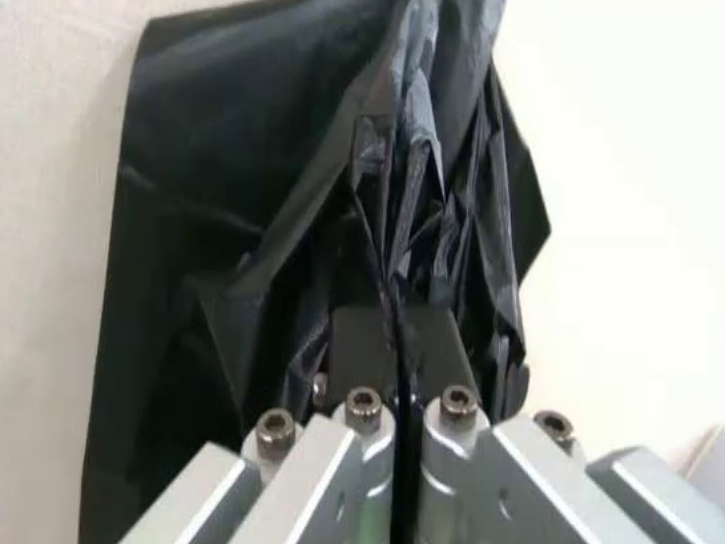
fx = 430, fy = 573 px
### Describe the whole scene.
A silver robotic gripper with dark fingertips reaches in from the bottom of the photo, with a shiny black plastic bag gathered at its tips. The bag is wrinkled near the middle and spreads out more smoothly to the left. Behind it are pale surfaces, beige on the left and very bright white on the right.

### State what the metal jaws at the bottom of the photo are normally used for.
Gripping and holding objects

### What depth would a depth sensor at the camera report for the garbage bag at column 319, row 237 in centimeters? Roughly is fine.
About 14 centimetres.

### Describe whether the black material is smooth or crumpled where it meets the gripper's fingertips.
Crumpled and bunched up

